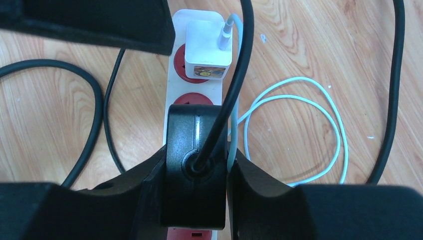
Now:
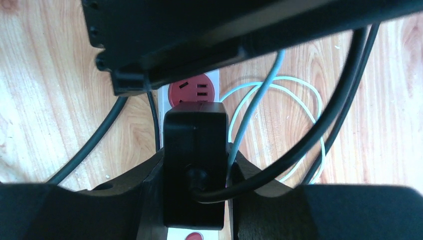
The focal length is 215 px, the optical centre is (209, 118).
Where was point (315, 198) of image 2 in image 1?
on the gripper
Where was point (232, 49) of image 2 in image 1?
moved
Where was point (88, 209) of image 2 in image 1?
on the gripper
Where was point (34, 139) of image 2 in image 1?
out of view
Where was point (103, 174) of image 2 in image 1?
out of view
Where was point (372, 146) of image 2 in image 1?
out of view
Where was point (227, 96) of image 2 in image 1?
hidden
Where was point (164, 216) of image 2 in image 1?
on the gripper
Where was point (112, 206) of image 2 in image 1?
on the gripper
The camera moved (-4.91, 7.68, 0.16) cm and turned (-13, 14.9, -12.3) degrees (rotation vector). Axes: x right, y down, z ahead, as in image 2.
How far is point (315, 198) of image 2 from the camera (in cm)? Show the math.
In image 1: it moves with the camera, so can't triangulate
Estimated depth ~ 3.4 cm
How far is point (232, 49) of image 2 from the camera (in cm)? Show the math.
In image 1: it moved, so can't triangulate
Estimated depth ~ 6.0 cm
